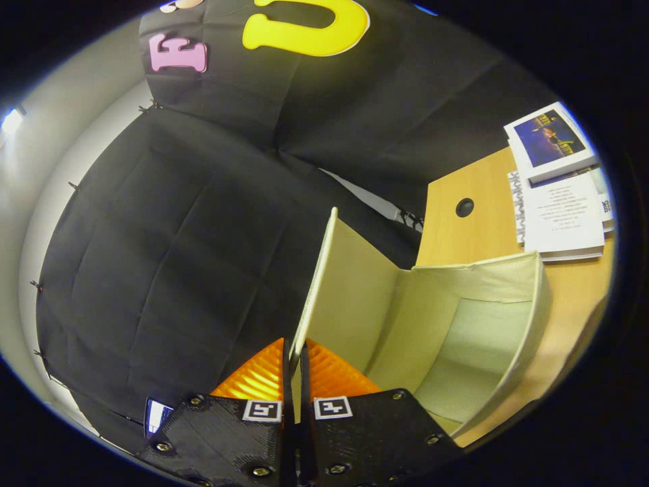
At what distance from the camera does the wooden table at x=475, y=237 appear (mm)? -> about 415 mm
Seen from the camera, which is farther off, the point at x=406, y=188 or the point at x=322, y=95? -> the point at x=406, y=188
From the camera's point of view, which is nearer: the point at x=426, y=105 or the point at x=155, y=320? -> the point at x=426, y=105
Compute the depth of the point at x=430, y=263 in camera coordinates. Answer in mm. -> about 527 mm
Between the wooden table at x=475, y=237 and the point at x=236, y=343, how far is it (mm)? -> about 841 mm
